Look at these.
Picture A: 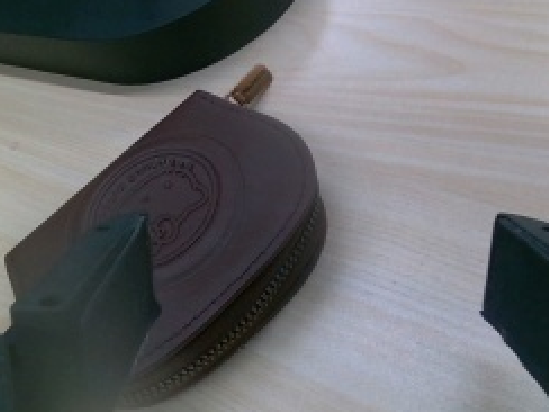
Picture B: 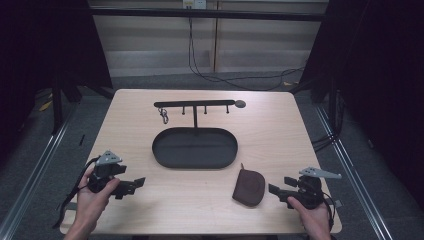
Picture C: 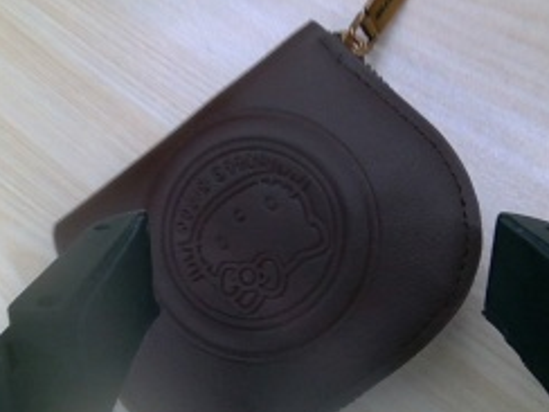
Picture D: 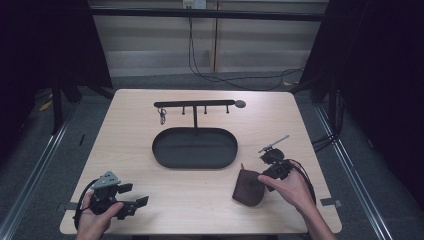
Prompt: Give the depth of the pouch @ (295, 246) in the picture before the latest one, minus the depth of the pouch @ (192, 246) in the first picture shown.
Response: -1.2 inches.

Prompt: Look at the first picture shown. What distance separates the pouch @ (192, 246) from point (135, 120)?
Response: 4.2 inches.

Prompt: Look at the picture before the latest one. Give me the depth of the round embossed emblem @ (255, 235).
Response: 4.9 inches.

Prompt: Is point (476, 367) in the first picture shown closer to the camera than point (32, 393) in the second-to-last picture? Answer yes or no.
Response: No.

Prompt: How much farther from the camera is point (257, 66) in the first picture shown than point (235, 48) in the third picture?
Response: 2.4 inches.

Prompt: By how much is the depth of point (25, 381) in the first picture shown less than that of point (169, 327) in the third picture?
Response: 2.4 inches.

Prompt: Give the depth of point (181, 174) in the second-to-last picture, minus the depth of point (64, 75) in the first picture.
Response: -5.9 inches.

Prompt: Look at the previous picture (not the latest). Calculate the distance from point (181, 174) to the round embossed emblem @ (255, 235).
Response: 1.0 inches.

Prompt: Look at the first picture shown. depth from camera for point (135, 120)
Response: 9.3 inches.

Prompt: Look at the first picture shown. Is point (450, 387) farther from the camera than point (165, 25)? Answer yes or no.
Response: No.

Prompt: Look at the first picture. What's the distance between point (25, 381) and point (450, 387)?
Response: 4.3 inches.

